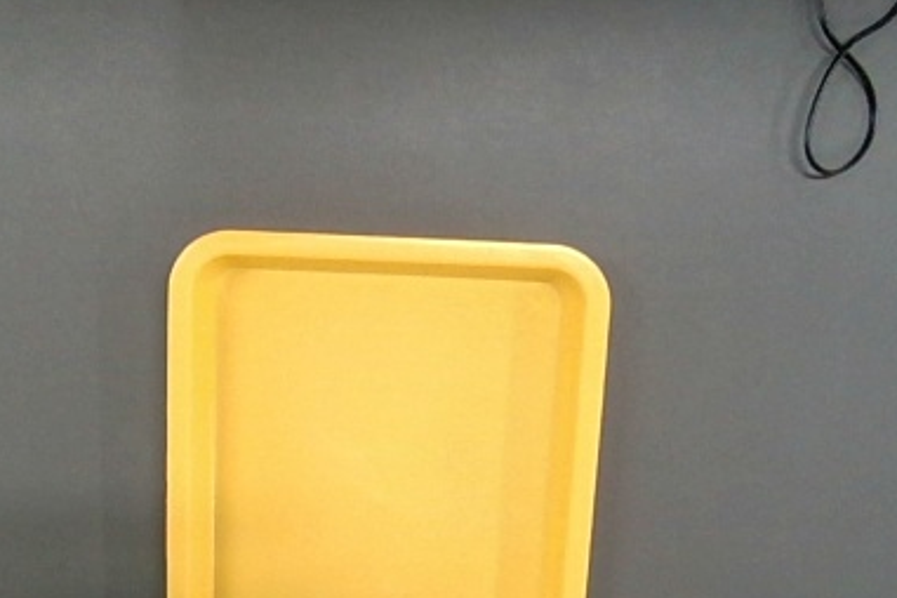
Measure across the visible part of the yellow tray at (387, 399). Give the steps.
Actual span ≈ 26.2 cm
Edge pixels: (171, 486), (592, 504)
Span in the image = √((592 − 171)² + (504 − 486)²) = 421 px
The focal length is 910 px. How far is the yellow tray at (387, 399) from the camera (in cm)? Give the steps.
Depth = focal length × actual span / span in the image = 910 × 26.2 / 421 = 56.6 cm
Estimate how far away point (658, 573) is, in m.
0.598
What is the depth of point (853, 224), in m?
0.560
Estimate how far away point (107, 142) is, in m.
0.561
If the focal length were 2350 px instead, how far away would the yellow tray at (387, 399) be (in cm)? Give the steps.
Depth = focal length × actual span / span in the image = 2350 × 26.2 / 421 = 146.2 cm
